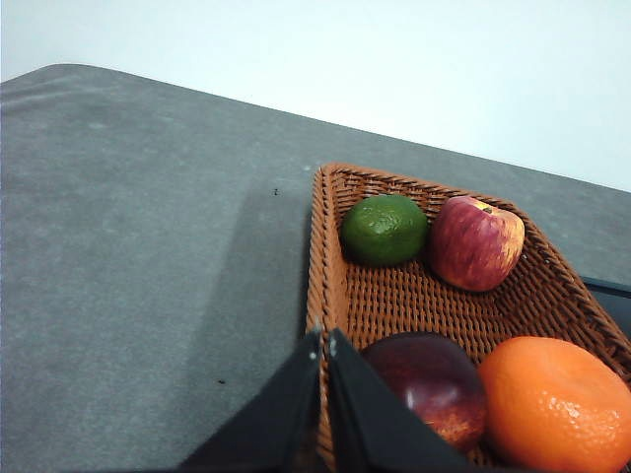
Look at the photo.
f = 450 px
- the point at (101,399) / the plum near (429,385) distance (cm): 16
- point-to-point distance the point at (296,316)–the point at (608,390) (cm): 19
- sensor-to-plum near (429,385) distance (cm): 20
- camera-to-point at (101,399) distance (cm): 23
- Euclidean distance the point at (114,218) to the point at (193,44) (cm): 40
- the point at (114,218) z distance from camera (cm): 36
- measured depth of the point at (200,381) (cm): 25
